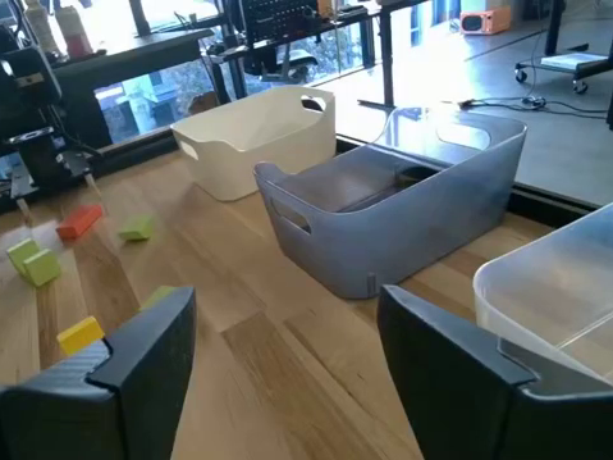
Q: left/right distance from the fingertips to the light green cube at x=137, y=230
A: 140mm to the left
Q: How far does the arm still need to advance before the fingertips are even with the light green cube at x=137, y=230?
A: 339mm
Q: how far to the light green block at x=44, y=271 from the fingertips
A: 399mm
